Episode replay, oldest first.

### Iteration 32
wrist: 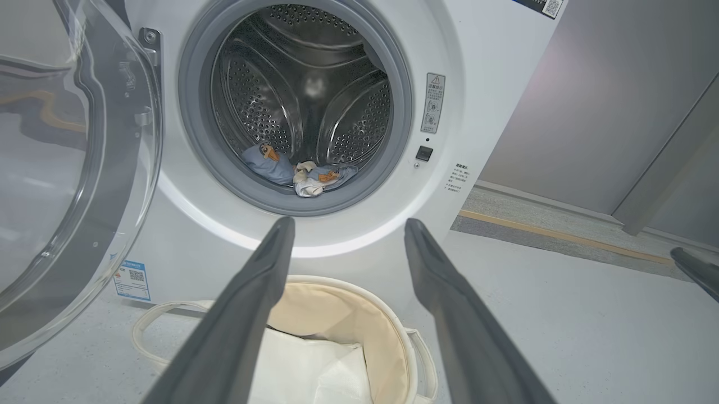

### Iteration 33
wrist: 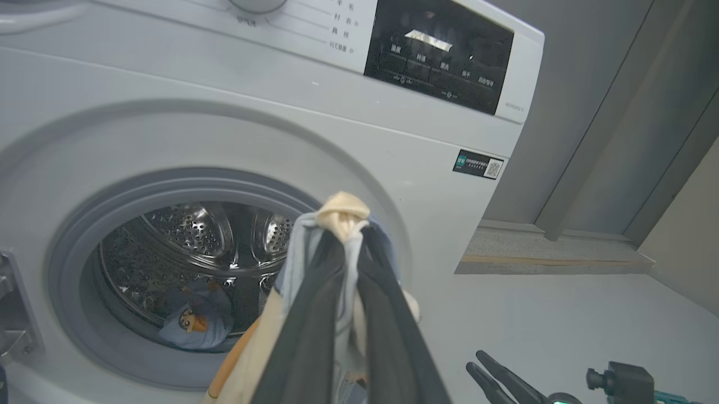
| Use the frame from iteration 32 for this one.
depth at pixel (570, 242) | 48.9 inches |
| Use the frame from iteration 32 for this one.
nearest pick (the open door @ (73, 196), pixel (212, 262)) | the open door @ (73, 196) |
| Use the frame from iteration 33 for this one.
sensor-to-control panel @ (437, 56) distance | 10.6 inches |
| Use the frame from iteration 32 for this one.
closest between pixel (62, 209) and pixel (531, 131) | pixel (62, 209) |
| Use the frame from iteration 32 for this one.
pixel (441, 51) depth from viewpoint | 14.1 inches |
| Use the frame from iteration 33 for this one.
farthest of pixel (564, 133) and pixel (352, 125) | pixel (564, 133) |
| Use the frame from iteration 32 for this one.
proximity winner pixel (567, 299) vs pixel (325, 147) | pixel (325, 147) |
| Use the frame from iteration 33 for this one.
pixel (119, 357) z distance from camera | 12.8 inches |
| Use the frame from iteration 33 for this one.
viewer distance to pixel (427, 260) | 14.0 inches |
